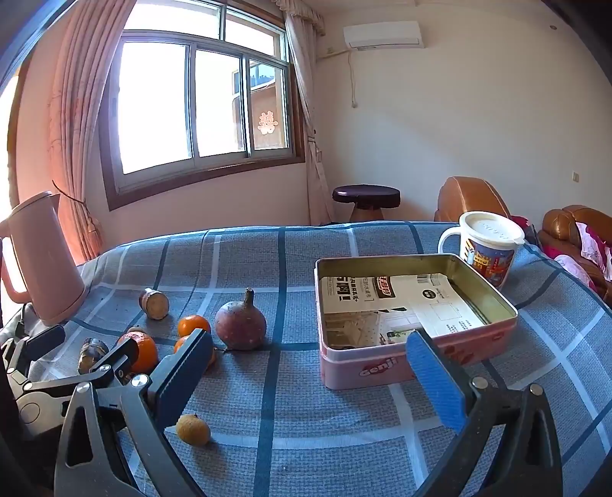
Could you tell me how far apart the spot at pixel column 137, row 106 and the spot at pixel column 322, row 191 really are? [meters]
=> Close to 1.869 meters.
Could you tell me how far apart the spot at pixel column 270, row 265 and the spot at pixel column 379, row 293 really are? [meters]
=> Close to 0.158 meters.
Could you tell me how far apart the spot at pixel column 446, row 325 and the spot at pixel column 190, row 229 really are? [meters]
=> Close to 1.398 meters.
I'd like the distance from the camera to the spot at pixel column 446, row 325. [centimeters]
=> Depth: 22.5 centimeters.
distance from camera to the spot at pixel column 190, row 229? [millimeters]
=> I'd estimate 1286 millimeters.
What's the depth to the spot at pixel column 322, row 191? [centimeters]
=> 232.7 centimeters from the camera.
